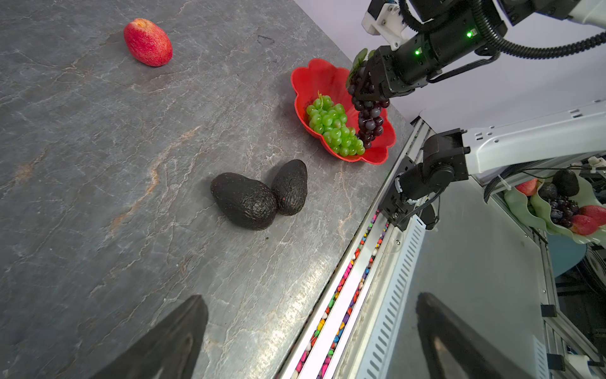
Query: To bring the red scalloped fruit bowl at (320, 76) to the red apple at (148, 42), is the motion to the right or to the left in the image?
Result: left
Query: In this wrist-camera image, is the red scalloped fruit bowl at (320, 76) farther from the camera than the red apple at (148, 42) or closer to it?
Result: farther
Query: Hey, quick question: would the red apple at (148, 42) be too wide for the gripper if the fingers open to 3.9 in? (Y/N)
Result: N
